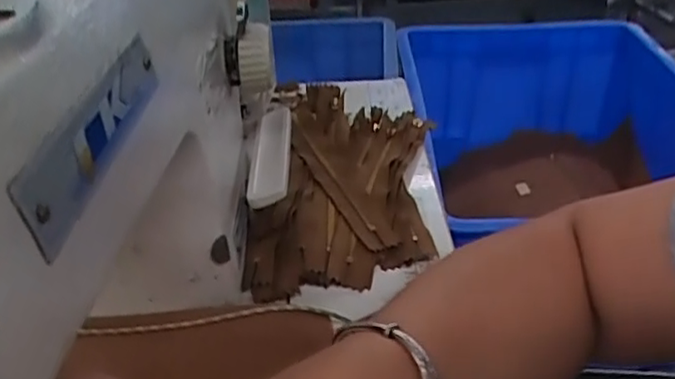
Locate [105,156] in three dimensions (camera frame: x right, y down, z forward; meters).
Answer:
(-0.071, -0.010, 0.195)

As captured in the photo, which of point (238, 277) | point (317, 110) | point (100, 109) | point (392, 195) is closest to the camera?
point (100, 109)

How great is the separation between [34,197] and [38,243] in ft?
0.037

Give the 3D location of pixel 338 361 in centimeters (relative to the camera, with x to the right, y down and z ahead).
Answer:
(0.1, 7.0, 26.0)

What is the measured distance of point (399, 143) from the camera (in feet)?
1.739

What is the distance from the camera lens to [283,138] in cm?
42.7

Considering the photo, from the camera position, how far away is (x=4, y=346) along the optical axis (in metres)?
0.139

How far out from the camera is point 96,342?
35.0cm

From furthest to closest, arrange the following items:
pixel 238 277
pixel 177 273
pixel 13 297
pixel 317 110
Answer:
pixel 317 110 > pixel 238 277 > pixel 177 273 > pixel 13 297

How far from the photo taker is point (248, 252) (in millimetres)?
422

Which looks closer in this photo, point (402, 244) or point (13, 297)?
point (13, 297)

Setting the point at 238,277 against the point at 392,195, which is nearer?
the point at 238,277

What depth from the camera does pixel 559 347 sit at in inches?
11.99

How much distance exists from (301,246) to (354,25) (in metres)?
0.752

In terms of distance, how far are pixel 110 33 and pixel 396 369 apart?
0.166 m

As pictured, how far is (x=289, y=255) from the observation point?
40.6 centimetres

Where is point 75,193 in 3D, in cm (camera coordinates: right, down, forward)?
(-7.2, 0.1, 17.5)

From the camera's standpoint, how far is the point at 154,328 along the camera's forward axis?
0.353 metres

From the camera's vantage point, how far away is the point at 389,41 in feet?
3.095

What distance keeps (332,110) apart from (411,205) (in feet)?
0.417

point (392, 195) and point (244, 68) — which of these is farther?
point (392, 195)

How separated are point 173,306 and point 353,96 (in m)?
0.338

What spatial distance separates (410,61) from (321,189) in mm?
522
